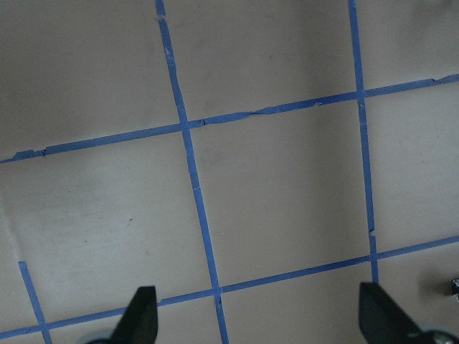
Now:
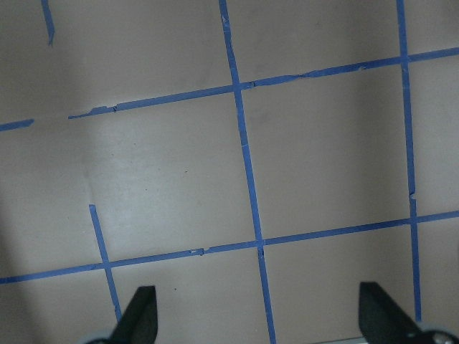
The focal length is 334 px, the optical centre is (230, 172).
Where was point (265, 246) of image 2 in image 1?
[222, 294]
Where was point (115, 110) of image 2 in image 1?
[43, 153]
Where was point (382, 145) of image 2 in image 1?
[341, 182]
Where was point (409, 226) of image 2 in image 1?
[369, 263]
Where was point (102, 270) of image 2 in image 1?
[39, 333]
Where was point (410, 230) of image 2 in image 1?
[370, 267]
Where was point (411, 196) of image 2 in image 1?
[370, 233]
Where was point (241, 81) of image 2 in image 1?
[189, 119]
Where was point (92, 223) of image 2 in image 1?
[23, 282]
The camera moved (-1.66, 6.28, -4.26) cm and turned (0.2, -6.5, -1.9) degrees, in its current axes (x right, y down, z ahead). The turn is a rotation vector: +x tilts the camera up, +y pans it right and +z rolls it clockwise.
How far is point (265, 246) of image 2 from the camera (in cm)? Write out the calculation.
In image 1: (222, 294)
Lens distortion: small
With the camera's turn undone = (222, 294) rotated by (-0.2, 6.5, 1.9) degrees = (256, 296)
Shift in y = 296 − 246 = 50 px
Pixels from centre = 296 − 172 = 124 px
Depth = (focal length × move down − pixels from centre × move ahead) ÷ shift = (334 × 6.28 − 124 × (-4.26)) ÷ 50 = (2097.52 − (-528.24)) ÷ 50 = 2625.76 ÷ 50 = 52.5 cm
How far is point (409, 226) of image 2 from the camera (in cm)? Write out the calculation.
In image 1: (369, 263)
Lens distortion: small
With the camera's turn undone = (369, 263) rotated by (-0.2, 6.5, 1.9) degrees = (413, 275)
Shift in y = 275 − 226 = 49 px
Pixels from centre = 275 − 172 = 103 px
Depth = (focal length × move down − pixels from centre × move ahead) ÷ shift = (334 × 6.28 − 103 × (-4.26)) ÷ 49 = (2097.52 − (-438.78)) ÷ 49 = 2536.3 ÷ 49 = 51.8 cm
